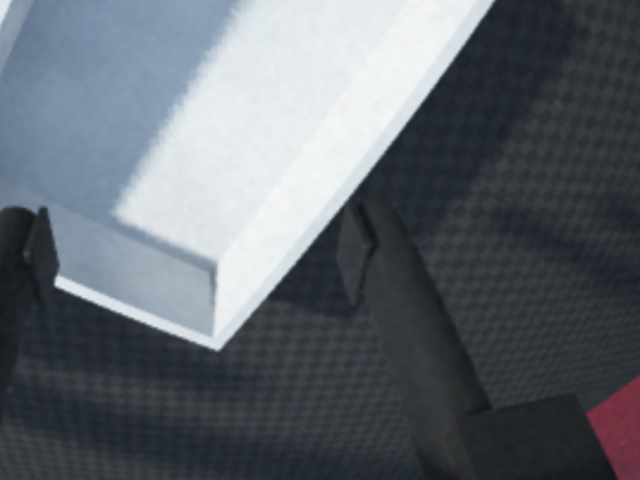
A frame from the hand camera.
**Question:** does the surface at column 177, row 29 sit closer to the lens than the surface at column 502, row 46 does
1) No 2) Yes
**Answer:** 2

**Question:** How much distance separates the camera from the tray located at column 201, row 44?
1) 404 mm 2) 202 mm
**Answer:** 2

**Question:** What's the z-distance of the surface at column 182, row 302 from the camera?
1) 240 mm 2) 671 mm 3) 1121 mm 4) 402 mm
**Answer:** 1

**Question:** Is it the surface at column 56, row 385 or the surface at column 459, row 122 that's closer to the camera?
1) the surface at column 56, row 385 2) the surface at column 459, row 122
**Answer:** 2

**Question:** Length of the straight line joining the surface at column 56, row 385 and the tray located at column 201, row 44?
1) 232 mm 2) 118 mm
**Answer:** 1

